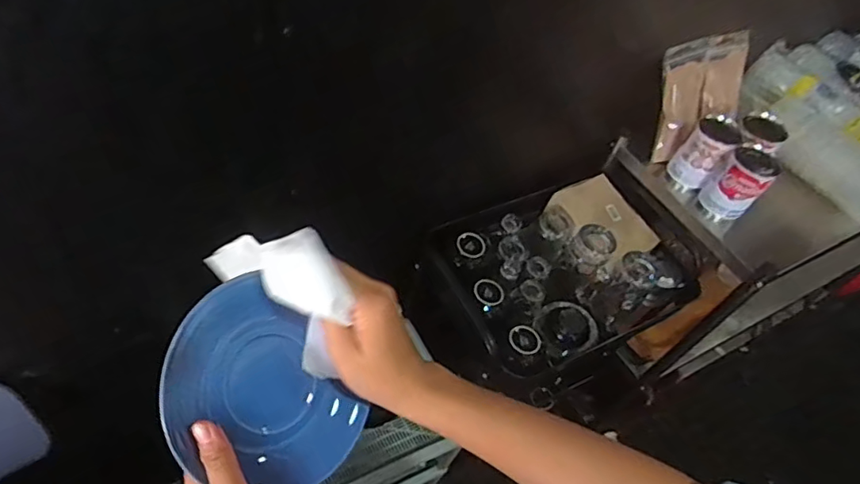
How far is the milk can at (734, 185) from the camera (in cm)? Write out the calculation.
Opposite edges: (766, 153), (706, 216)
Real size ≈ 14.2 cm
Size in pixels = √((766 − 706)² + (216 − 153)²) = 87 px
Focal length ≈ 550 px
Distance = focal length × real size ÷ size in pixels = 550 × 14.2 ÷ 87 = 89.8 cm
